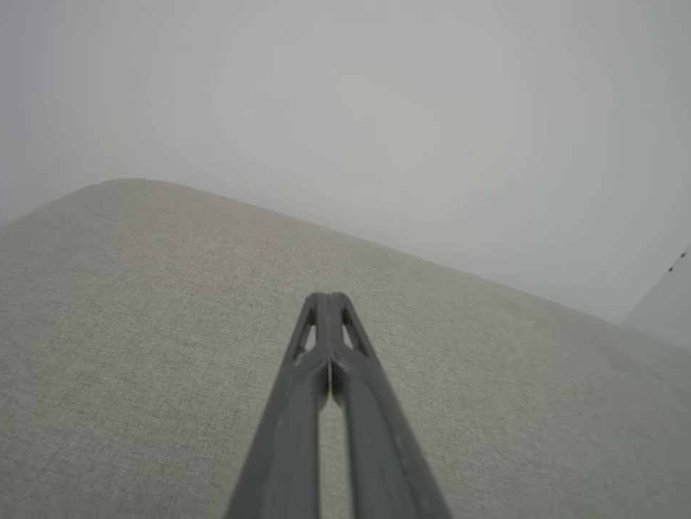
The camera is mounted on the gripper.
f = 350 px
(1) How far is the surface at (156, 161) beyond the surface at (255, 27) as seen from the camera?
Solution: 0.109 m
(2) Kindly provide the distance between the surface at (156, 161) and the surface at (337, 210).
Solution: 0.346 m
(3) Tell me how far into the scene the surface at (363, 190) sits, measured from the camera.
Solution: 0.658 m
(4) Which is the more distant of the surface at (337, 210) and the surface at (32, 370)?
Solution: the surface at (337, 210)
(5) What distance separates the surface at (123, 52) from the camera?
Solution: 0.536 m
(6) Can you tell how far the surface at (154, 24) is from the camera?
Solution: 0.517 m
